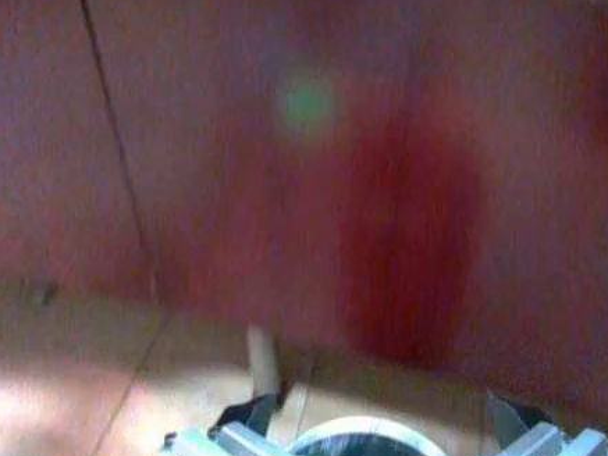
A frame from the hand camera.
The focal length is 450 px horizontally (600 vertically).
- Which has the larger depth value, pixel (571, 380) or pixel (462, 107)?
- Pixel (571, 380)
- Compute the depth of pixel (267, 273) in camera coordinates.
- About 56.2 cm
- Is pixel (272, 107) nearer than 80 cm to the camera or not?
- Yes
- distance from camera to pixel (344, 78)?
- About 41.8 cm
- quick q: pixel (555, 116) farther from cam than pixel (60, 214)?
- No
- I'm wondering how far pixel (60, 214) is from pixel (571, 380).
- About 65.3 cm
